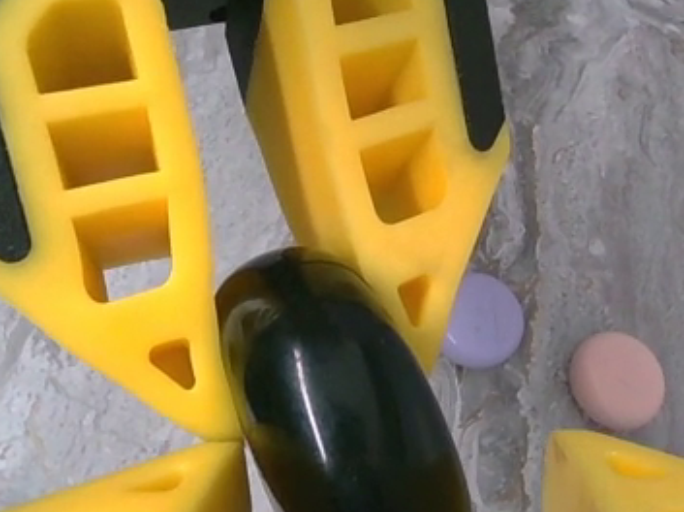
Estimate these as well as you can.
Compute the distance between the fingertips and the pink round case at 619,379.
Approx. 0.315 m
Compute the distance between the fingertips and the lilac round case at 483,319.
Approx. 0.292 m
